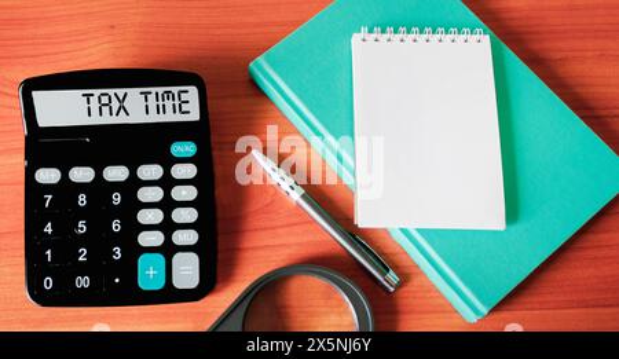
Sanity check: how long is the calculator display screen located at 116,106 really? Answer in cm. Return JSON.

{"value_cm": 10.9}

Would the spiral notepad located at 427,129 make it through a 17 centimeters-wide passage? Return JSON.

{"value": true}

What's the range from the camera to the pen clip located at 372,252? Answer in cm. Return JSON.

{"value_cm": 64.3}

